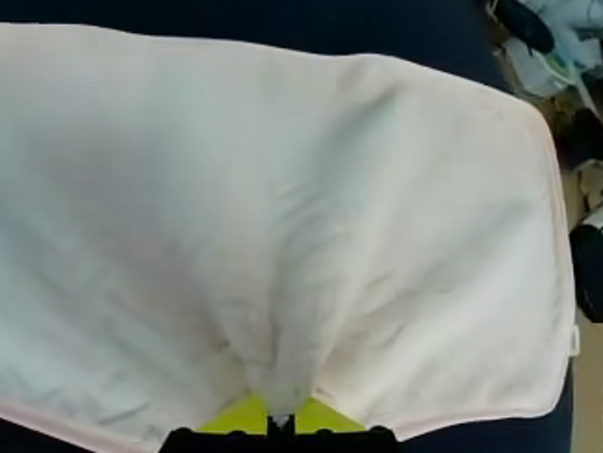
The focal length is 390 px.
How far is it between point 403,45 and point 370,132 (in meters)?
0.180

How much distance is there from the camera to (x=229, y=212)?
0.232 m

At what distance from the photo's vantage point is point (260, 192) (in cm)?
24.3

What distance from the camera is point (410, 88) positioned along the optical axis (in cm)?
31.7

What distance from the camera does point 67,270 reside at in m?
0.193

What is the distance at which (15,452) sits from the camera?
0.527 feet

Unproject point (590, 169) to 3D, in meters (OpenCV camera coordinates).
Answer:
(1.677, -0.363, 1.797)

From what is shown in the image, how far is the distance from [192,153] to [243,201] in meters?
0.046

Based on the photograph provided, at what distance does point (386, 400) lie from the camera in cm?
22.0

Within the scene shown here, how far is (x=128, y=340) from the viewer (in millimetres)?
191

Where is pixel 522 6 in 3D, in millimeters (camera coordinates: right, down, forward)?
(941, -952, 1277)

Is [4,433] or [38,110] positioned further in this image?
[38,110]

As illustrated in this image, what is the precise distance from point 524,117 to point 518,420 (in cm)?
30.2

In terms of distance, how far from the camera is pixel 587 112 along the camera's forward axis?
1531 millimetres

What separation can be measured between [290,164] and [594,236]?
1.251 meters

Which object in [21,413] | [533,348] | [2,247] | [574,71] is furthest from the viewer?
[574,71]

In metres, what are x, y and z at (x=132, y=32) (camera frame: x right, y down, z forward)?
(-0.149, -0.178, 0.299)

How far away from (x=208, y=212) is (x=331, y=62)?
16.8 cm

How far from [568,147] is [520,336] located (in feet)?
6.157

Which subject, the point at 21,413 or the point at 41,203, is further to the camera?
the point at 41,203

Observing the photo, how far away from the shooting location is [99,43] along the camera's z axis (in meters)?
0.253

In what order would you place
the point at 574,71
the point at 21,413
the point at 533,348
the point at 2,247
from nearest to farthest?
the point at 21,413 < the point at 2,247 < the point at 533,348 < the point at 574,71

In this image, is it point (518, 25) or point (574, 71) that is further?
point (574, 71)
